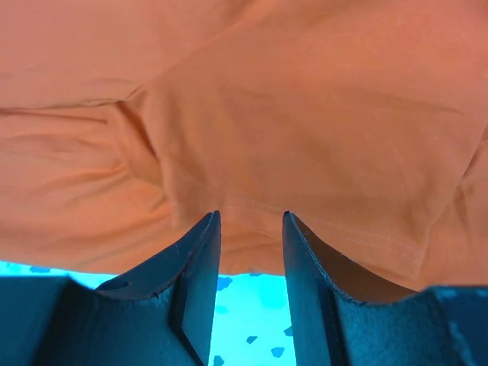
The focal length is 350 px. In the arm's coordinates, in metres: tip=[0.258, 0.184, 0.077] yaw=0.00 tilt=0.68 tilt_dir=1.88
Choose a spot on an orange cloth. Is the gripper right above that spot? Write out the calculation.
Orange cloth: at (144, 97)
Where the gripper would land: (275, 187)
Gap right in the picture ≈ -0.071 m
Gap up in the picture ≈ 0.052 m
Picture right, in the arm's axes = (cos(yaw), sin(yaw)) = (cos(0.00), sin(0.00)) = (1.000, 0.000)
Picture up, in the arm's axes = (-sin(yaw), cos(yaw)) = (0.000, 1.000)
Move = gap right · picture right + gap up · picture up = -0.071 · (1.000, 0.000) + 0.052 · (0.000, 1.000) = (-0.071, 0.052) m
Goal = tip + move = (0.258, 0.184) + (-0.071, 0.052) = (0.187, 0.236) m
Length of the move = √((-0.071)² + 0.052²) = 0.088 m
Lined up (within 0.02 m)? 0.088 ≥ 0.02, so no
